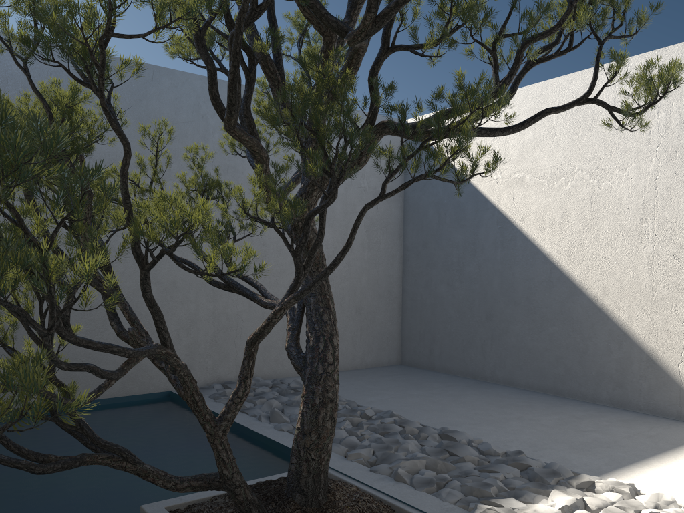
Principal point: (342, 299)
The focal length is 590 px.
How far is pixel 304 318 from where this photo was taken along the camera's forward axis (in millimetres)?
5938

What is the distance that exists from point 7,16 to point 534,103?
4.52m

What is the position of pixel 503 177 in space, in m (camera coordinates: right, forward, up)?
(1.52, 5.56, 1.15)

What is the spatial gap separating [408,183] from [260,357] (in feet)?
13.4

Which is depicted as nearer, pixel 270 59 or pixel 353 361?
pixel 270 59

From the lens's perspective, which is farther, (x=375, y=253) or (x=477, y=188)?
(x=375, y=253)

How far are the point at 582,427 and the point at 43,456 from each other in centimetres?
345

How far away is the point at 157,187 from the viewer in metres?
4.98

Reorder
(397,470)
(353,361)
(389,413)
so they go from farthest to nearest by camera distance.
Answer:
(353,361) → (389,413) → (397,470)

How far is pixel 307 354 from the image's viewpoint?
2464 mm

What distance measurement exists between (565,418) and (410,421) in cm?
121

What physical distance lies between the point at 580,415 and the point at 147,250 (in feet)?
12.8

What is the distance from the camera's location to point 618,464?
3337 mm

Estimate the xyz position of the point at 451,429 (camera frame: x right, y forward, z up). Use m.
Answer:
(0.75, 4.03, -0.89)

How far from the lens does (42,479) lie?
3111 mm

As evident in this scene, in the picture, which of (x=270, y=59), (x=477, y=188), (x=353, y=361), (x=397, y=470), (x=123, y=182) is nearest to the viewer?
(x=123, y=182)

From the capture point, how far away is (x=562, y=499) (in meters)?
2.71

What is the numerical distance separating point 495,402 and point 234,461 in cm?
313

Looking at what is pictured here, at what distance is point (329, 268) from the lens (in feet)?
6.28

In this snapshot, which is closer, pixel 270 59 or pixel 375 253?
pixel 270 59

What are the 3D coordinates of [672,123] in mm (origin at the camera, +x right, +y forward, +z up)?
(2432, 4342, 1289)

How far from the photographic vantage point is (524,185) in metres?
5.38

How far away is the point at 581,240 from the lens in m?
4.94
